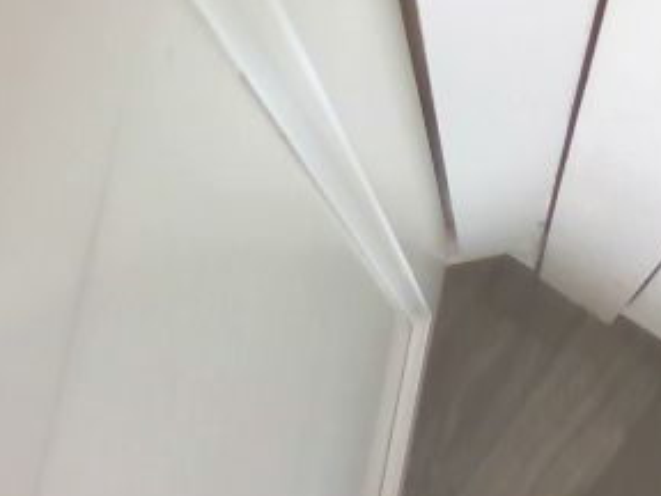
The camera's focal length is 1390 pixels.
depth reading for pixel (496, 49) = 0.42 m
pixel (602, 322) range from camera = 0.89 m
measured distance pixel (522, 79) to pixel (568, 405) = 0.47 m
measured distance pixel (496, 49) to pixel (47, 180) = 0.29 m
closer to camera (pixel (47, 180) vs pixel (522, 79)) = pixel (47, 180)
depth of pixel (352, 375) = 0.54 m
est. distance pixel (361, 187) to pixel (602, 322) = 0.51 m
